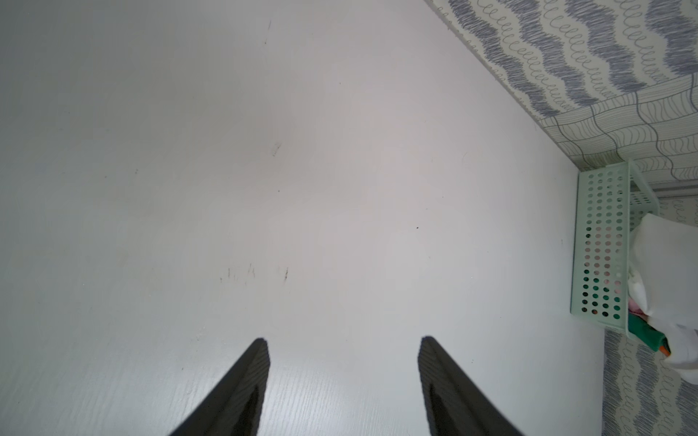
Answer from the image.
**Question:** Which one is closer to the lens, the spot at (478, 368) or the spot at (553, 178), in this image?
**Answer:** the spot at (478, 368)

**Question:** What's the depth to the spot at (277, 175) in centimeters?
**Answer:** 22.6cm

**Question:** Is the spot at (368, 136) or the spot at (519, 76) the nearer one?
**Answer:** the spot at (368, 136)

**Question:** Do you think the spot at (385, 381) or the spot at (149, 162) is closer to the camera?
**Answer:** the spot at (149, 162)

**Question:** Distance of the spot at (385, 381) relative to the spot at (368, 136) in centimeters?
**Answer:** 25.6cm

